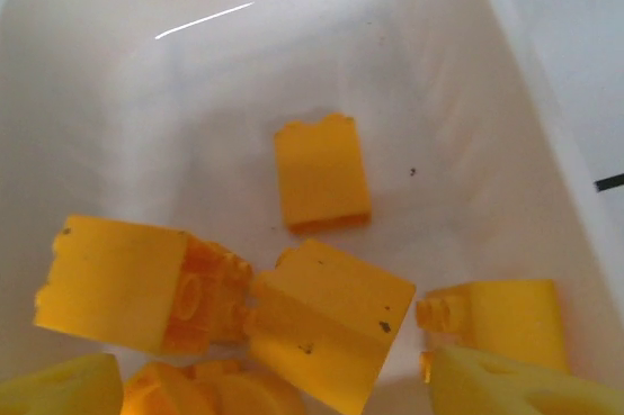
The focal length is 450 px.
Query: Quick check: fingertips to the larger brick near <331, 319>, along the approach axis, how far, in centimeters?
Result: 3.0 cm
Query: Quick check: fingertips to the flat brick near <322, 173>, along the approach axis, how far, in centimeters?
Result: 8.3 cm
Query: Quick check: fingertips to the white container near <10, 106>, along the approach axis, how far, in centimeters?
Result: 8.7 cm
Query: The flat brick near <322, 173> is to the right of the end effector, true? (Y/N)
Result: Y
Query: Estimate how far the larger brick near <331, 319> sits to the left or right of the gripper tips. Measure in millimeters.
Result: Right by 17 mm
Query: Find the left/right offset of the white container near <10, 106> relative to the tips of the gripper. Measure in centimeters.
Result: Left by 9.1 cm
